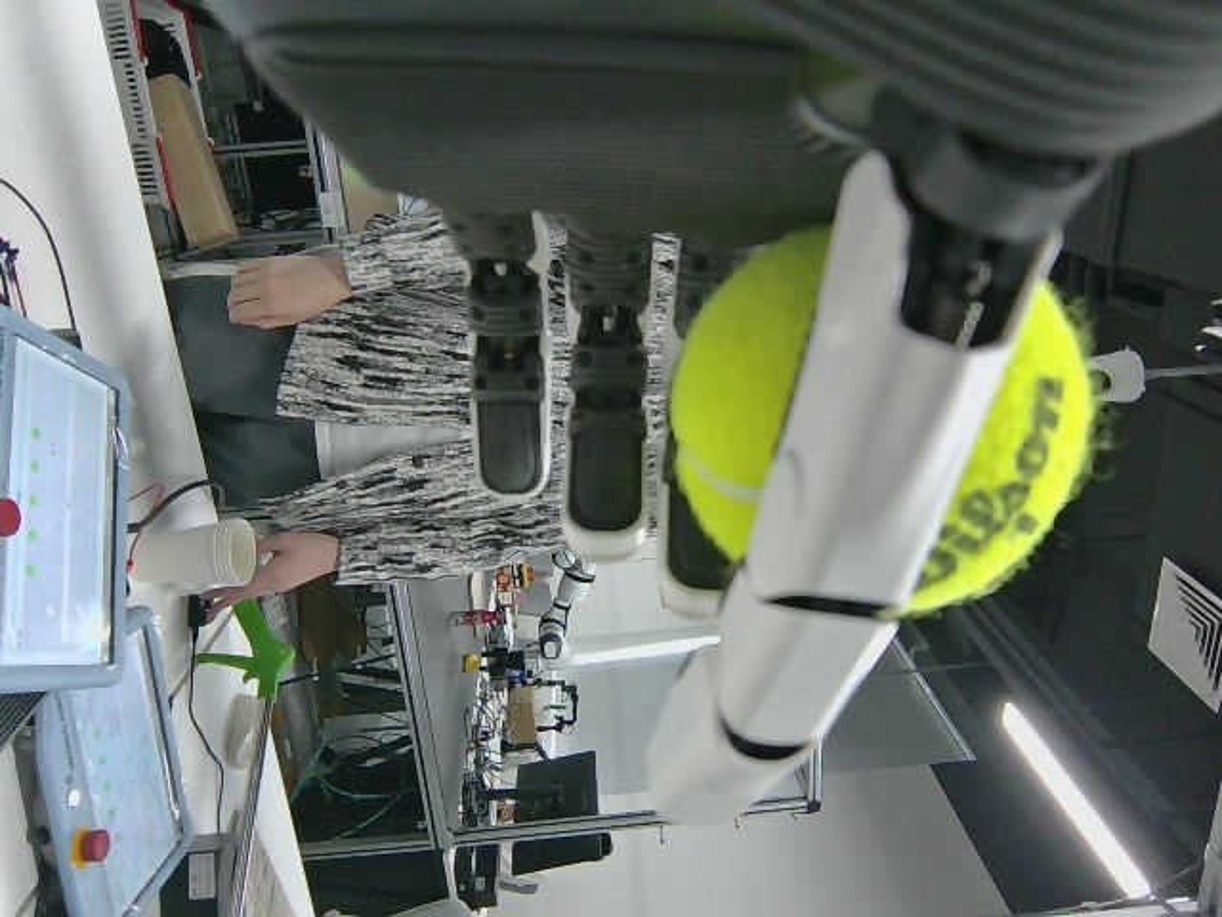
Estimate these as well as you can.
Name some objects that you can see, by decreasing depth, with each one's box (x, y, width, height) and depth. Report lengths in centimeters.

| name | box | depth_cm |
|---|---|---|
| green plastic object | [197, 600, 99, 99] | 120.6 |
| tablet with red button | [36, 609, 157, 308] | 89.7 |
| tablet with red button | [0, 309, 130, 384] | 76.4 |

